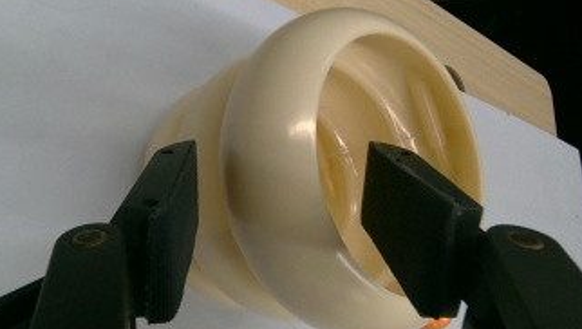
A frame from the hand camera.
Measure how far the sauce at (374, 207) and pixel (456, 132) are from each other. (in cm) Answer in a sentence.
This photo doesn't show any sauce.

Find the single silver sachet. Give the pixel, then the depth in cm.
I can't spot any single silver sachet.

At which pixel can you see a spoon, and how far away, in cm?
I can't see the spoon here.

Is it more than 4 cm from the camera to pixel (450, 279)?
Yes

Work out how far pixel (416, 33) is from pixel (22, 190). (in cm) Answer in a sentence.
The Euclidean distance from pixel (416, 33) to pixel (22, 190) measures 32.5 cm.

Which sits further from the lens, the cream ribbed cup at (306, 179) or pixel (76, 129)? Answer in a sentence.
Of pixel (76, 129) and the cream ribbed cup at (306, 179), the one sitting further away is pixel (76, 129).

